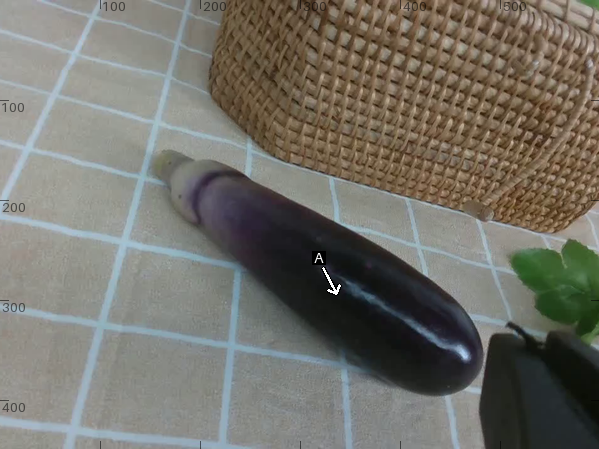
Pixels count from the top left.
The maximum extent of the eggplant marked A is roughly 0.17 meters.
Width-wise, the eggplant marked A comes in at 0.04 meters.
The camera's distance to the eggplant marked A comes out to 0.21 meters.
